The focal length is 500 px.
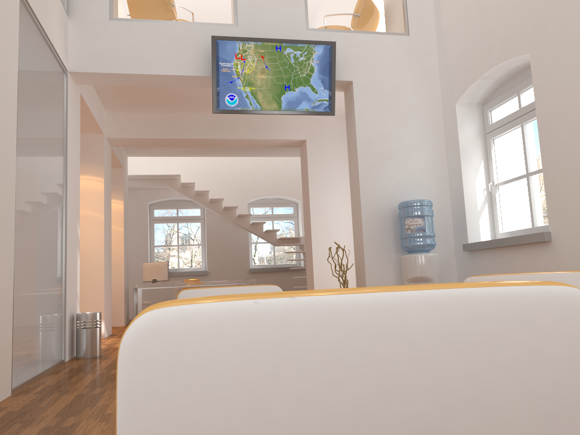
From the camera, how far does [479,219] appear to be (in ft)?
18.6

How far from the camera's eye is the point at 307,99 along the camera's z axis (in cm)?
569

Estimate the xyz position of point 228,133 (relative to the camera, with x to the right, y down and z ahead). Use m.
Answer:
(-0.99, -1.34, 8.08)

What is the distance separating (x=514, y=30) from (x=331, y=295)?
15.6 feet

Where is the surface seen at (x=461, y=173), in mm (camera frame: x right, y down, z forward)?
(1952, -506, 5721)

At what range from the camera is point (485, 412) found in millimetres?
904

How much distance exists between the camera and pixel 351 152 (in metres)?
6.04

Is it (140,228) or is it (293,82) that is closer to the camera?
(293,82)

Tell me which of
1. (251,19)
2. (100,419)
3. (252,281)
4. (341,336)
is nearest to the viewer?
(341,336)

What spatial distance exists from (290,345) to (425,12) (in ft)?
20.6

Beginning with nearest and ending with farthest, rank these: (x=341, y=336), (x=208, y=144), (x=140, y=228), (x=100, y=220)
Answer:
(x=341, y=336) < (x=100, y=220) < (x=208, y=144) < (x=140, y=228)

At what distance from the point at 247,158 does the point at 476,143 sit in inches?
280

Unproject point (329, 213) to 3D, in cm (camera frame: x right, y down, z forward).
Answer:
(64, -7, 822)

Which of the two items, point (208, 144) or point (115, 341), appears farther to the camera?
point (208, 144)

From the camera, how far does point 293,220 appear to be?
12.5 metres

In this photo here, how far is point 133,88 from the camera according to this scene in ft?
22.5

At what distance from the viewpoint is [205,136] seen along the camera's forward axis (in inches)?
315

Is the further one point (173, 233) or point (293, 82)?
point (173, 233)

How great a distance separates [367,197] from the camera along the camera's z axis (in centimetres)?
578

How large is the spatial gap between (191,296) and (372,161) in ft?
9.16

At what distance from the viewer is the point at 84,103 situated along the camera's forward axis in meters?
6.24

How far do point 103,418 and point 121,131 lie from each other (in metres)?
5.84

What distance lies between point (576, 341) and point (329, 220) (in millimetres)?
7266
